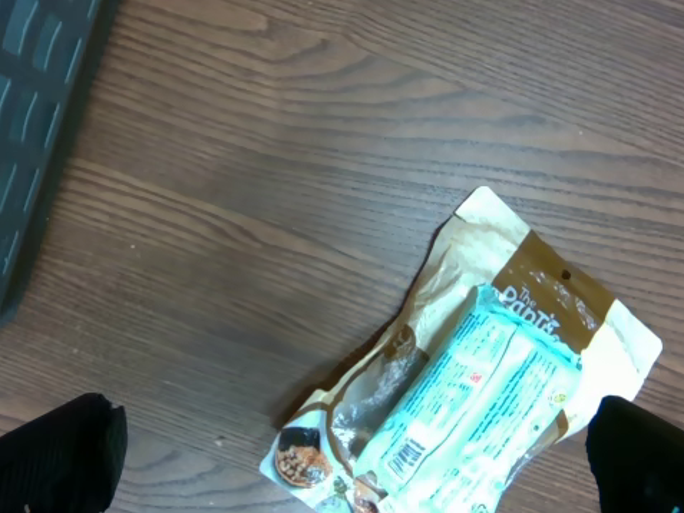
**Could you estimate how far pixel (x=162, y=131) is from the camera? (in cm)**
29.3 centimeters

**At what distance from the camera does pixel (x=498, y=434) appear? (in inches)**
9.8 inches

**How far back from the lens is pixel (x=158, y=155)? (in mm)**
293 millimeters

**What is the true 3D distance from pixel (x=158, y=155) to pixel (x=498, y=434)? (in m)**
0.260 meters

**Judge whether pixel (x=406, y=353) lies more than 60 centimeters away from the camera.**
No

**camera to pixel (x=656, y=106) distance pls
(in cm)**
29.8 centimeters

